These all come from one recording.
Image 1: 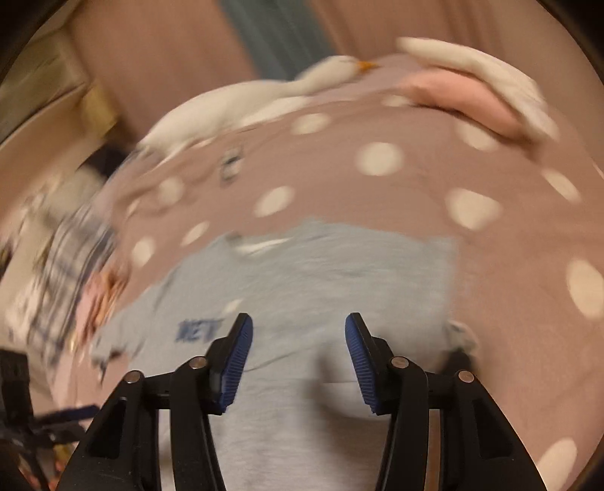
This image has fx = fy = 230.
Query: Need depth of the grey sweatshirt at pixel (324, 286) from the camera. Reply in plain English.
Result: Approximately 9.2 in.
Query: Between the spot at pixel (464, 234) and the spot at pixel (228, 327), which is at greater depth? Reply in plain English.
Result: That's the spot at pixel (228, 327).
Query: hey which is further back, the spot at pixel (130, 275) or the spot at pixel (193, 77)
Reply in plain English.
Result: The spot at pixel (193, 77) is farther.
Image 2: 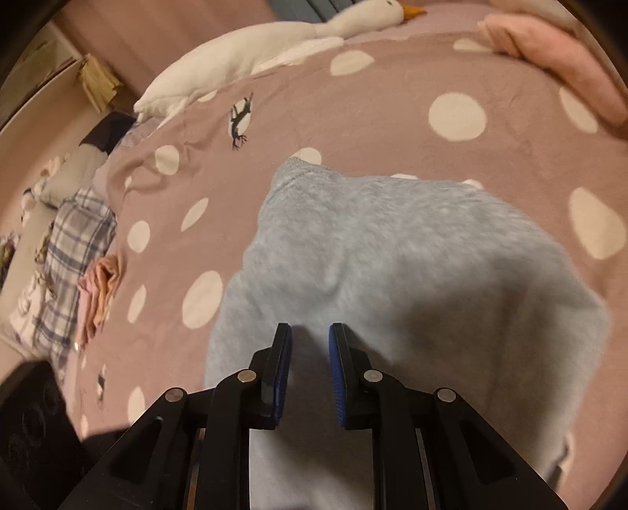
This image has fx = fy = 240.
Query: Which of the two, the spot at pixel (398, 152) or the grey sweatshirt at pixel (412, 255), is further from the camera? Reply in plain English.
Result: the spot at pixel (398, 152)
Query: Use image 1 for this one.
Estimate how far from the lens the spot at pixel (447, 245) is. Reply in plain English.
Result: Looks like 8.2 in.
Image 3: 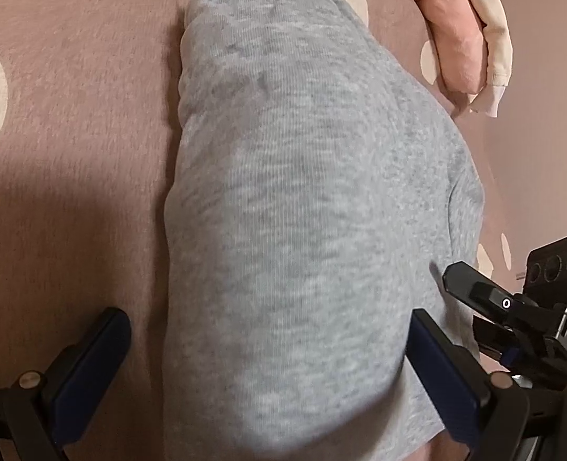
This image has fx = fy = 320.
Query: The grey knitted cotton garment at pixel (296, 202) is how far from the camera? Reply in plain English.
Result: Depth: 3.1 in.
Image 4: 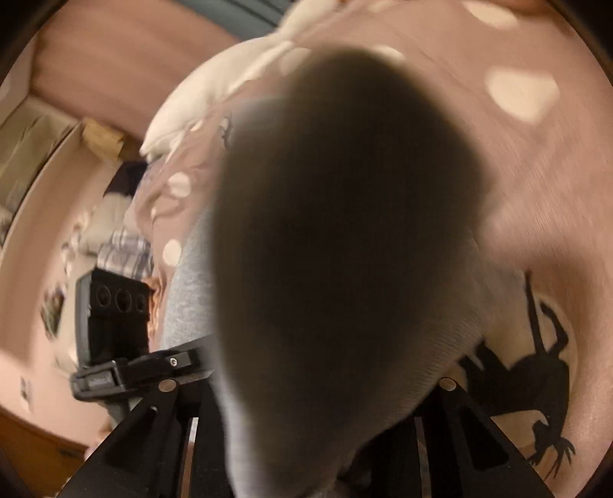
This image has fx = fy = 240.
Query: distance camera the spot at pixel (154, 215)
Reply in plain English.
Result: It's about 22.4 in away.
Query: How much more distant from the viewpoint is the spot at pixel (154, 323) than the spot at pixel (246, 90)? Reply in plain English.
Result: My estimate is 6.0 in.
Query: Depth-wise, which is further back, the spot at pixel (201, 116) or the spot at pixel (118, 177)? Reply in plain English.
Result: Farther: the spot at pixel (118, 177)
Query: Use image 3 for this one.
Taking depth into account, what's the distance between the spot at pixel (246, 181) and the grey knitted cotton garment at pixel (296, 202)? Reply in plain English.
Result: That's roughly 0.6 in.
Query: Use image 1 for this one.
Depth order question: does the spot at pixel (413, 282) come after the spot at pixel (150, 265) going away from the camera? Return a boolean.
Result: False
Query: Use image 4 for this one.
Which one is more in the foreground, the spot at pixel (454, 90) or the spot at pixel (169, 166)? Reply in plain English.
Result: The spot at pixel (454, 90).
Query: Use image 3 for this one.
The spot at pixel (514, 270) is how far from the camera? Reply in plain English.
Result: I'd estimate 20.4 in.
